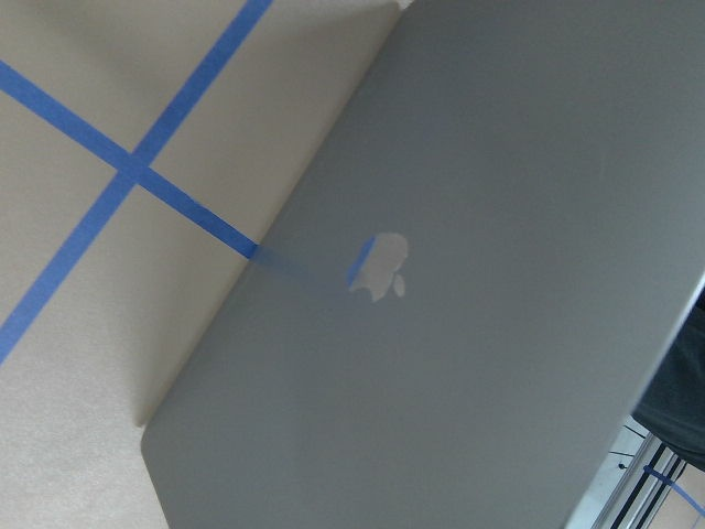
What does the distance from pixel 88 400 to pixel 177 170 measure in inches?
5.09

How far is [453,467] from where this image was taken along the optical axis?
15.4 cm

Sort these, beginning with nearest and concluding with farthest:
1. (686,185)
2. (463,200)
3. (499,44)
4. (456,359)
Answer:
(686,185) → (456,359) → (463,200) → (499,44)

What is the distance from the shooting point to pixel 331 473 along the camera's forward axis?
184 mm

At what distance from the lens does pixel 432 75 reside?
25.3cm

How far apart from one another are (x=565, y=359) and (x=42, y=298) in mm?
230

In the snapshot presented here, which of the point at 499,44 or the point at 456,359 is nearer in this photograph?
the point at 456,359

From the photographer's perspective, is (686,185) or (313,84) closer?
(686,185)

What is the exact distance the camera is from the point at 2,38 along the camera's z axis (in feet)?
0.683

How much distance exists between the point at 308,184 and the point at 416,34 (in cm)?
10.1

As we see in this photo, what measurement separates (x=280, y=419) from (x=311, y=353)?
0.030 m

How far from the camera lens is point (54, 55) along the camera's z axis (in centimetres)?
21.9

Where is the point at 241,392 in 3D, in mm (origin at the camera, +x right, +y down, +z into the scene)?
(-52, 60, 242)

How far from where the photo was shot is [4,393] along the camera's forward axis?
0.245 meters

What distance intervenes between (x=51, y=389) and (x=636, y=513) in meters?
0.945

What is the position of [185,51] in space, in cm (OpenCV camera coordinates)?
(-8.1, -10.4, 24.7)

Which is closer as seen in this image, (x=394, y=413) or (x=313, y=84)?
(x=394, y=413)

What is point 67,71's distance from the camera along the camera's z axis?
0.733ft

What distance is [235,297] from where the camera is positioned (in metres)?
0.286

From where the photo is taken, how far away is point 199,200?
27.1cm

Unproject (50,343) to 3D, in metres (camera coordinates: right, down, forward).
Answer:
(-0.148, 0.038, 0.250)

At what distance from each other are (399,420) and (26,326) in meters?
0.185

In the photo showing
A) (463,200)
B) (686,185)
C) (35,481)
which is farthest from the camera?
(35,481)
